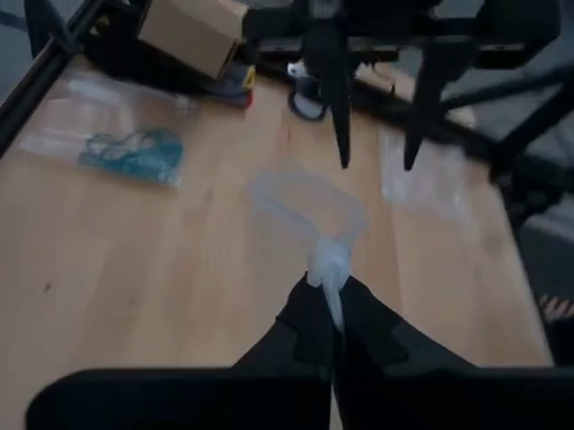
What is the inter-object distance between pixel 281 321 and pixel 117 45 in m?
0.547

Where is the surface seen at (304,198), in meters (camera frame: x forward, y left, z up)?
(0.517, -0.023, 0.021)

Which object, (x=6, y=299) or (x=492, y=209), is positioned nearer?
(x=6, y=299)

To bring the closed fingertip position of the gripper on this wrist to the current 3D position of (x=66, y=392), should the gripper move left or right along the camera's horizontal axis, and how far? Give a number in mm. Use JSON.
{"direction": "left", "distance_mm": 33}

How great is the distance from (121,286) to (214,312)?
92 mm

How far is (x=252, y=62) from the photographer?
605mm

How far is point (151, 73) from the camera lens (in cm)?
51.2

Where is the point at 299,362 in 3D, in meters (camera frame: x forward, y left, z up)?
(0.059, -0.002, -0.023)

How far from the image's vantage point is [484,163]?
29.36 inches

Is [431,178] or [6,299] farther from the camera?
[431,178]

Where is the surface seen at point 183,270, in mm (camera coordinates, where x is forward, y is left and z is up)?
(400, 106, -57)

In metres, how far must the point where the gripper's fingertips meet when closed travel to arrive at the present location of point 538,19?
0.210

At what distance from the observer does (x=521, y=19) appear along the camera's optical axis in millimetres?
215

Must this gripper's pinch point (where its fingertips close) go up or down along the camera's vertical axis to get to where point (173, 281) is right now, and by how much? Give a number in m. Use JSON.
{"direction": "down", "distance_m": 0.047}

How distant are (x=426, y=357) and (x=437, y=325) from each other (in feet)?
1.545

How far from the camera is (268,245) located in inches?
17.93

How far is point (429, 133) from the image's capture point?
701mm

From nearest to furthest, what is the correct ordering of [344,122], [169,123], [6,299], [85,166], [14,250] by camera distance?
[344,122] → [6,299] → [14,250] → [85,166] → [169,123]

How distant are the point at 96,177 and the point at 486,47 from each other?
0.381m

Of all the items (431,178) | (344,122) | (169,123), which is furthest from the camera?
(431,178)

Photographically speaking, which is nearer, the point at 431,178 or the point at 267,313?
the point at 267,313

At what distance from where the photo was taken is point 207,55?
0.460m

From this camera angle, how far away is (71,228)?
38.0 centimetres

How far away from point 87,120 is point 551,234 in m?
2.271

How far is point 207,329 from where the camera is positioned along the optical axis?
377 mm

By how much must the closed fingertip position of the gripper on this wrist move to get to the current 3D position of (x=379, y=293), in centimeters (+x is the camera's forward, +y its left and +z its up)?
(36.9, -10.3, -7.7)

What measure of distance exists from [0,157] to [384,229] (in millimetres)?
456
